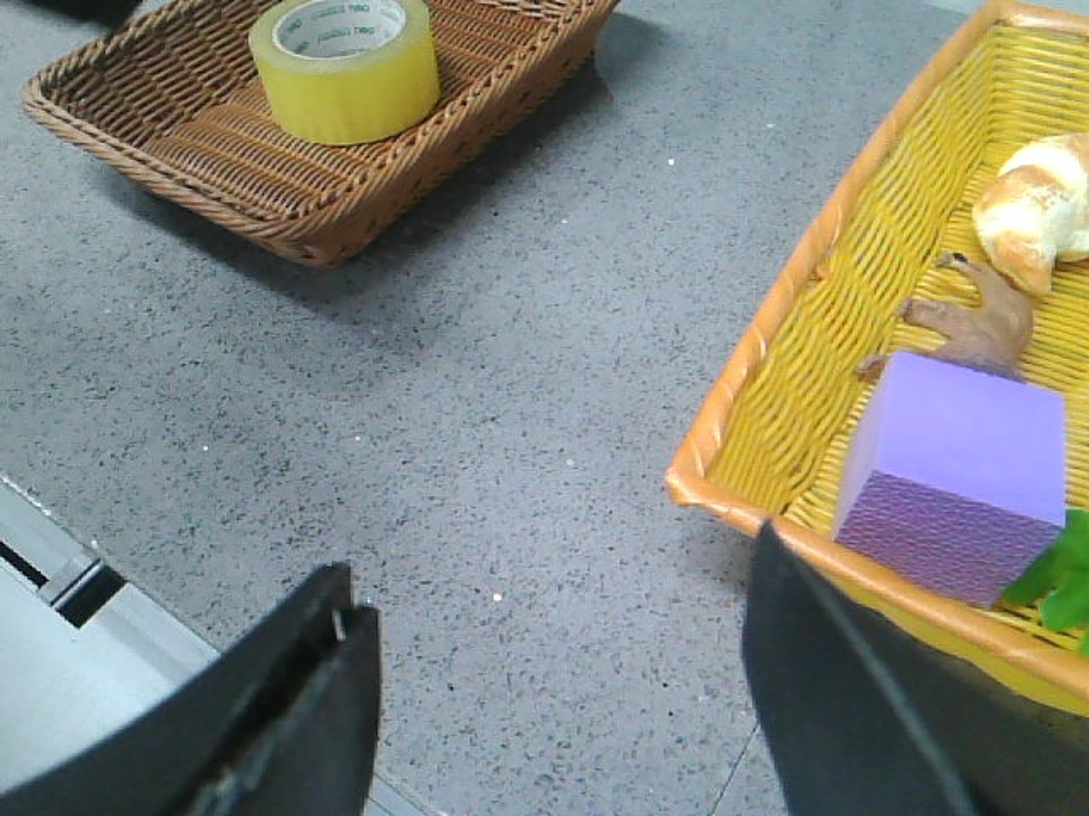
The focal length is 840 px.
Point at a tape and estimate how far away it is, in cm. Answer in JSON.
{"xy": [349, 68], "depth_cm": 48.8}
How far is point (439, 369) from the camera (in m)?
0.42
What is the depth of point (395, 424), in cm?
40.2
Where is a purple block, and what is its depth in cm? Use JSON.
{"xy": [955, 471], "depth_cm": 28.1}
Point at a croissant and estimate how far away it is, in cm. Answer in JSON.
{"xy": [1030, 216], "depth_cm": 40.3}
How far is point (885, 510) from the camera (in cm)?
29.1
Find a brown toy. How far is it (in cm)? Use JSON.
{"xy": [989, 335], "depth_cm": 36.5}
